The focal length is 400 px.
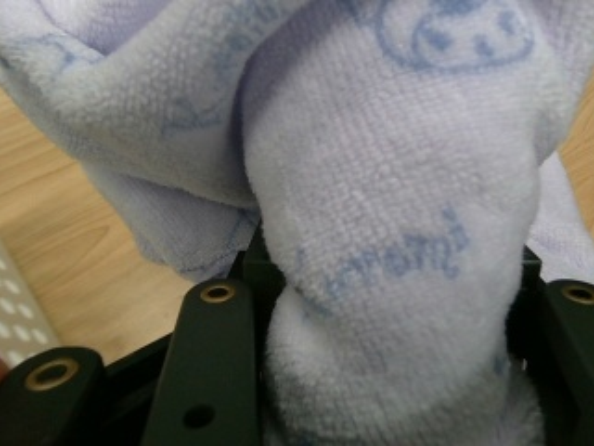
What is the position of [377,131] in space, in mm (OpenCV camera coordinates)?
(12, -14, 60)

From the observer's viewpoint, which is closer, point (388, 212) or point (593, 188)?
point (388, 212)

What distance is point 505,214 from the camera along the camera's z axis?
61 millimetres

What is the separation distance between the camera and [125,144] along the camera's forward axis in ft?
0.224

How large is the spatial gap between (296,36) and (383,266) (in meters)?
0.037

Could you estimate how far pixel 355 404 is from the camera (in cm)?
6.1

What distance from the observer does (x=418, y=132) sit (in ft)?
0.195

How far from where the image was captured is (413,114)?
0.060 metres

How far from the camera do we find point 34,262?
9.33 inches

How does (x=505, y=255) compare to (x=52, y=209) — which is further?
(x=52, y=209)

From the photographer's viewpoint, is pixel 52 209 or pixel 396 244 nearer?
pixel 396 244

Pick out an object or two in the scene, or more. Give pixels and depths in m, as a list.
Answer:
- cloth [385,231]: 0.060 m

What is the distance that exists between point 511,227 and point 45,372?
3.02 inches

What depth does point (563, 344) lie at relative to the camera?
0.205ft

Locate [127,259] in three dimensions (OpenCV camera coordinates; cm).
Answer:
(-9.7, 2.1, 24.0)

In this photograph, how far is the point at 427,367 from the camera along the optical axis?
0.200ft

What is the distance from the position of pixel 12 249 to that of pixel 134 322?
0.265 ft

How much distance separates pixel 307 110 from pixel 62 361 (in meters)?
0.056
